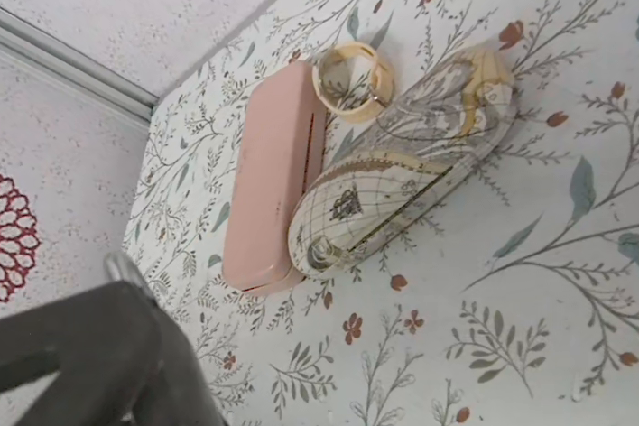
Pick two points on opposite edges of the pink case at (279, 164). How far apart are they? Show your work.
True size ≈ 16.8 cm
Endpoints: (258, 295), (296, 61)
Size in pixels = √((296 − 258)² + (295 − 61)²) = 237 px
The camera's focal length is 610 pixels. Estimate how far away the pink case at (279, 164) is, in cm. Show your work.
Distance = focal length × true size ÷ size in pixels = 610 × 16.8 ÷ 237 = 43.2 cm
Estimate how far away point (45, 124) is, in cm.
77.9
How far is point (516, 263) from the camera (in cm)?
28.6
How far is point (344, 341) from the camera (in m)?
0.363
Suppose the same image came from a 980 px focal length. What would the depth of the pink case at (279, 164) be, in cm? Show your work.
Distance = focal length × true size ÷ size in pixels = 980 × 16.8 ÷ 237 = 69.5 cm
